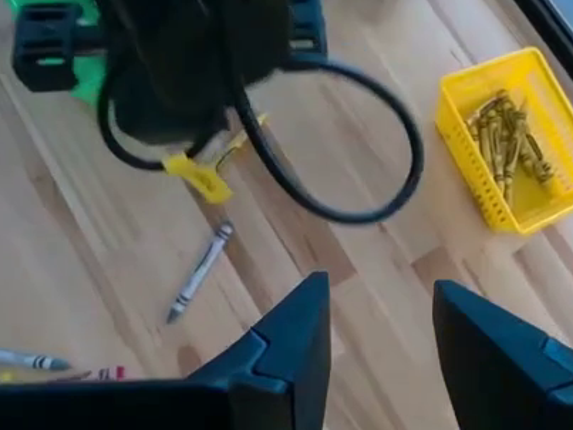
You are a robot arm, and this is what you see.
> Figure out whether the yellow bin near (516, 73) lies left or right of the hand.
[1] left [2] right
2
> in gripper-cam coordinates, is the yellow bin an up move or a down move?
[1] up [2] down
1
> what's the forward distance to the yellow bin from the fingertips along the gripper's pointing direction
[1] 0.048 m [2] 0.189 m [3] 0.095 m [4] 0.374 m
4
